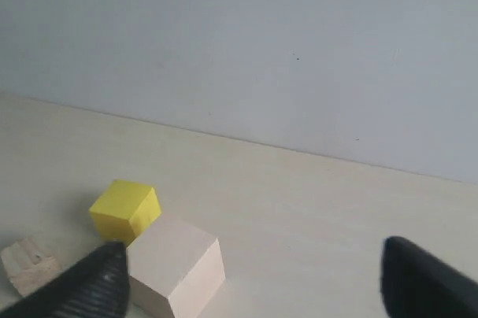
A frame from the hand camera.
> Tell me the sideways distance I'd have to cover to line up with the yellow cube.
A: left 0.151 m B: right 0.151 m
A
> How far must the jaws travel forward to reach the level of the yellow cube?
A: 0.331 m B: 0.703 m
A
